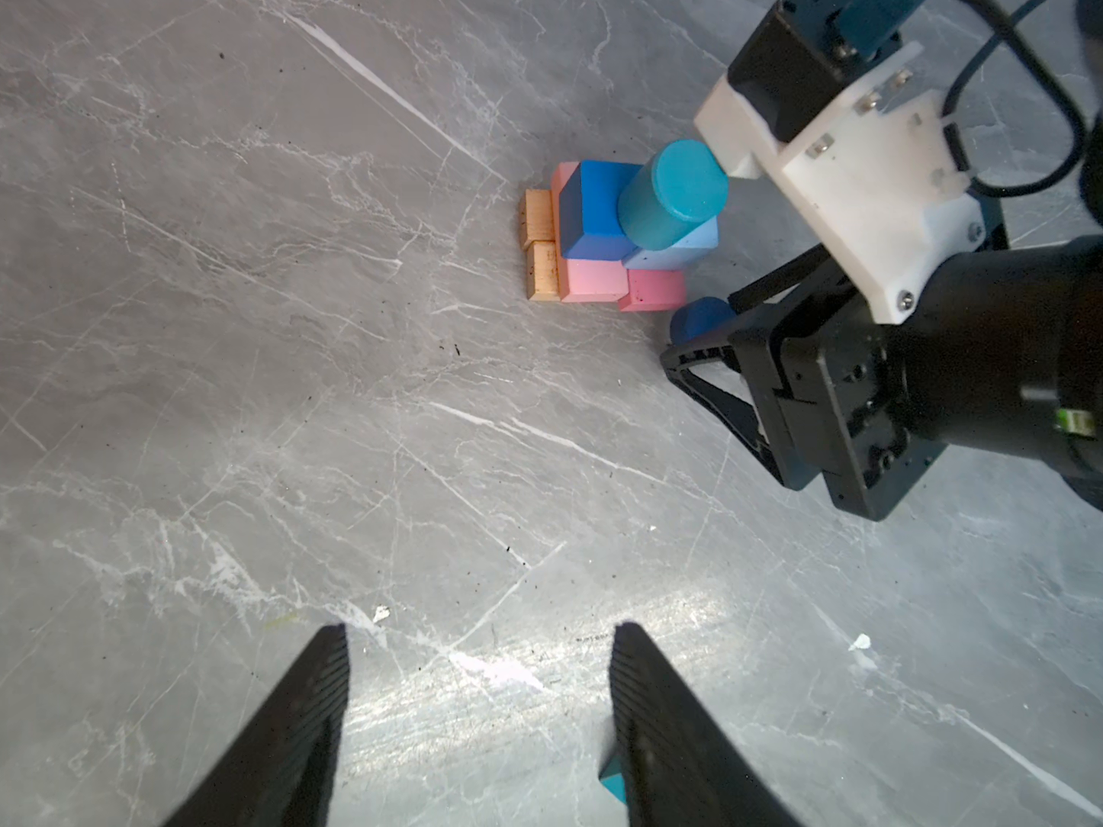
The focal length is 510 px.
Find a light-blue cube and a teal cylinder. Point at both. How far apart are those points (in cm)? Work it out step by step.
Light-blue cube: pixel (680, 249), depth ≈ 21.4 cm
Teal cylinder: pixel (670, 190), depth ≈ 18.1 cm
Gap across the image ≈ 2.1 cm
Depth gap = 21.4 − 18.1 = 3.3 cm
Straight-line distance = √(gap across the image² + depth gap²) = √(2.1² + 3.3²) = 3.9 cm
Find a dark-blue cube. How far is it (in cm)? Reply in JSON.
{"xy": [596, 211], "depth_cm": 20.8}
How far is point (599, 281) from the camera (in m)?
0.237
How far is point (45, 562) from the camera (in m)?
0.213
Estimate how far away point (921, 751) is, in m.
0.266
